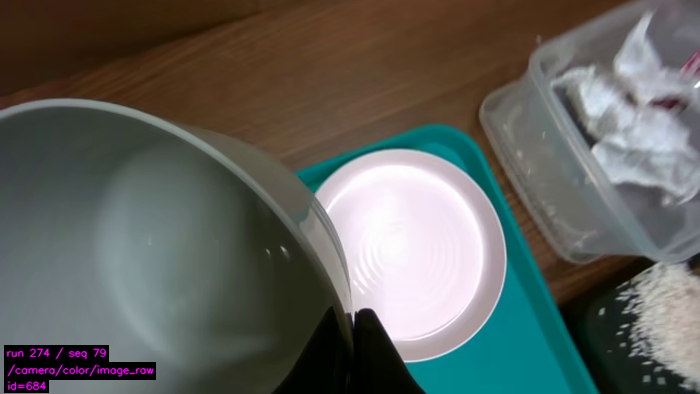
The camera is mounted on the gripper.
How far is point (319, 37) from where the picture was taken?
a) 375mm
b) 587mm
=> a
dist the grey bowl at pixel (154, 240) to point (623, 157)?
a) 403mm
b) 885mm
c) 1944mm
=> a
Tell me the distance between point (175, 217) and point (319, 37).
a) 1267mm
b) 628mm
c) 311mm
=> c
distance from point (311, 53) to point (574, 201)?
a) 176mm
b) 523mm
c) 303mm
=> c
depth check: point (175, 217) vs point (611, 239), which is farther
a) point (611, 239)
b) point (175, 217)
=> a
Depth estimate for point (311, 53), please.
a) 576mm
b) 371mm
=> b
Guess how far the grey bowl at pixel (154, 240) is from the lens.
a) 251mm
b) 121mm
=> b
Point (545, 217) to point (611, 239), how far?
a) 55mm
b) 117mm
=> a
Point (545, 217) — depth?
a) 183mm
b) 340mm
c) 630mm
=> b
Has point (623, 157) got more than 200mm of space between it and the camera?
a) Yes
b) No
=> a
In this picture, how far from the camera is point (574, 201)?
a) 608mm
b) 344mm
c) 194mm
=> b
